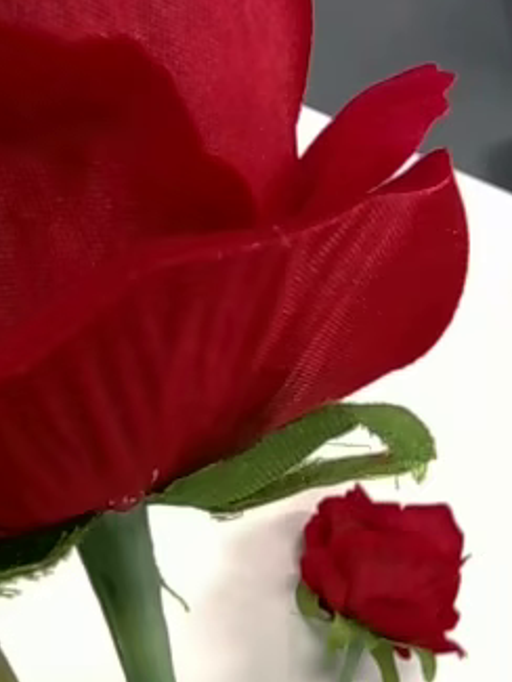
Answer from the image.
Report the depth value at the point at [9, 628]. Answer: approximately 30.1 centimeters
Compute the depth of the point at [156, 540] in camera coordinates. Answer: approximately 35.5 centimeters
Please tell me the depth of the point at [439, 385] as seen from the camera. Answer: approximately 51.8 centimeters
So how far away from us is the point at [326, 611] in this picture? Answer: approximately 39.5 centimeters
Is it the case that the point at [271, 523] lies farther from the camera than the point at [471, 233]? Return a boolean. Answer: false
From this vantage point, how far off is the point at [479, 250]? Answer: approximately 59.5 centimeters
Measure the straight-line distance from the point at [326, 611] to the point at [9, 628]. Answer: approximately 16.1 centimeters
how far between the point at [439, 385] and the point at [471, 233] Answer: approximately 13.3 centimeters
